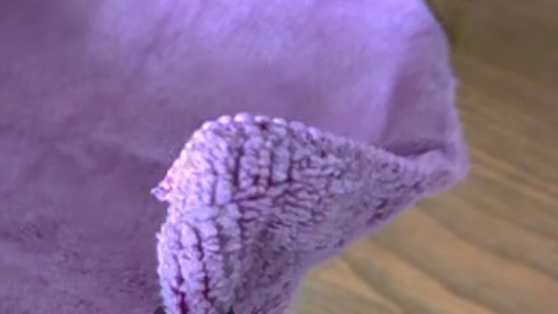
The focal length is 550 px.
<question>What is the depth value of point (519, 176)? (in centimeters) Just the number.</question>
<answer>27.8</answer>
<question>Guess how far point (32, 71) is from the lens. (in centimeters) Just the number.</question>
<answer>25.3</answer>
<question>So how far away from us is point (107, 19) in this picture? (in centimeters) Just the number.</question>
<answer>26.6</answer>
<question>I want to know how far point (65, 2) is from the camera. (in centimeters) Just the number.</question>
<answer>26.4</answer>
